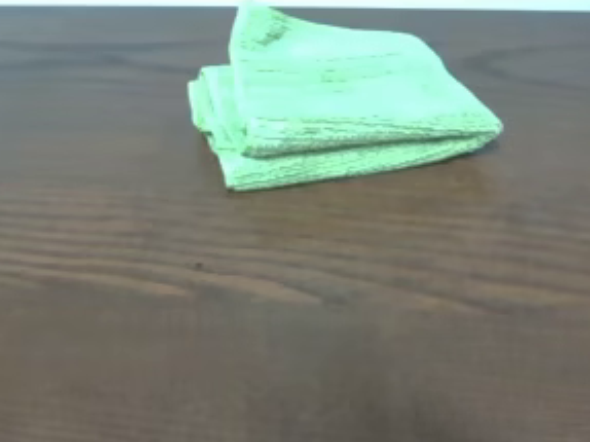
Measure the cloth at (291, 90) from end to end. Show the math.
True size ≈ 15.3 cm
Edges: (192, 105), (445, 69)
Size in pixels = √((445 − 192)² + (105 − 69)²) = 256 px
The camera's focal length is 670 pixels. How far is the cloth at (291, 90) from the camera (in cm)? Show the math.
Depth = focal length × true size ÷ size in pixels = 670 × 15.3 ÷ 256 = 40.0 cm
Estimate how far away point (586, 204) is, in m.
0.358
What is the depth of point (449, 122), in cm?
37.1
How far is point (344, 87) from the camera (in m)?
0.387
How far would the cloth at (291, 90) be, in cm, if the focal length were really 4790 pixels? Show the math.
Depth = focal length × true size ÷ size in pixels = 4790 × 15.3 ÷ 256 = 286.3 cm
